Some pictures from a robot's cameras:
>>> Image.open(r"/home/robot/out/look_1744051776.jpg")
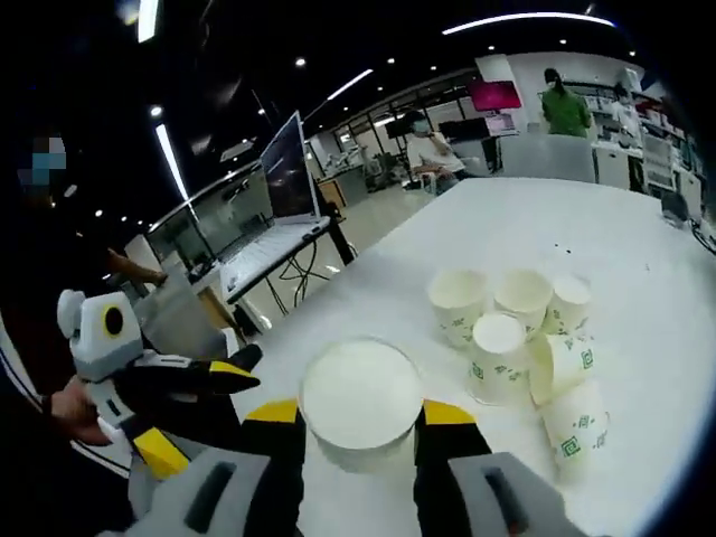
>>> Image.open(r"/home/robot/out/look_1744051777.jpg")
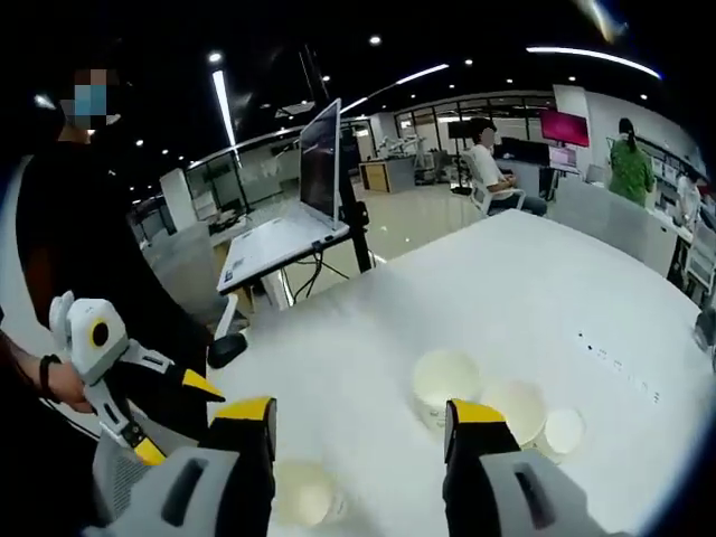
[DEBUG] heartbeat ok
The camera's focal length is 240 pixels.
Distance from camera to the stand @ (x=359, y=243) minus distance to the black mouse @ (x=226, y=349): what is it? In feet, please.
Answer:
0.7
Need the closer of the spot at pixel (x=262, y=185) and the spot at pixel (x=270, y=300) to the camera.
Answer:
spot at pixel (x=270, y=300)
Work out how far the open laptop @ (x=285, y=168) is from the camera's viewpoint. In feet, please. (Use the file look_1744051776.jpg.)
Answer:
1.6
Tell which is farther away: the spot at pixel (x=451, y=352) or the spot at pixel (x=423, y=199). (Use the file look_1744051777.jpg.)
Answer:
spot at pixel (x=423, y=199)
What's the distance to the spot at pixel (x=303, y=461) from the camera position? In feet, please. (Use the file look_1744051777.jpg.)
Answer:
0.8
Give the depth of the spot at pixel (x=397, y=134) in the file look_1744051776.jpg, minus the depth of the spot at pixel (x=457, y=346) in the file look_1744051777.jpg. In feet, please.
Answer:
10.2
